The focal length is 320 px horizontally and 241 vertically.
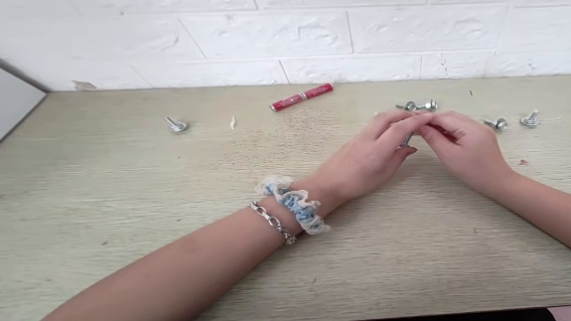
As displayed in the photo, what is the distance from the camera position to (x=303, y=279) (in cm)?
28.4

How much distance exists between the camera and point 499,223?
0.257 metres

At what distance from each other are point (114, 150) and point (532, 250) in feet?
1.651

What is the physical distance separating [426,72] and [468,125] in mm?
237

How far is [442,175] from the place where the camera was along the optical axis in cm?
31.3

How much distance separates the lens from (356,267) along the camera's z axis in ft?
0.904

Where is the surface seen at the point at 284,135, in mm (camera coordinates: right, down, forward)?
(4, -41, 427)

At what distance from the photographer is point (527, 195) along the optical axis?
0.226 metres

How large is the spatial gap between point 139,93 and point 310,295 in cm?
47.3

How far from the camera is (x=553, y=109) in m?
0.342

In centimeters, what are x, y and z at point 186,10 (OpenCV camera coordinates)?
(-10.5, -23.0, 43.5)

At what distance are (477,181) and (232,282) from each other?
23.8cm

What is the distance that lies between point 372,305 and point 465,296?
7.7 centimetres

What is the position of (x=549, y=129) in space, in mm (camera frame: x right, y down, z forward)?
(333, -54, 324)

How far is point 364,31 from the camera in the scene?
40.3cm

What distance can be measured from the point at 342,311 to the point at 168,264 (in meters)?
0.140

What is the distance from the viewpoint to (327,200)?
0.296 metres

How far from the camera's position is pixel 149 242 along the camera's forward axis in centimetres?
36.5
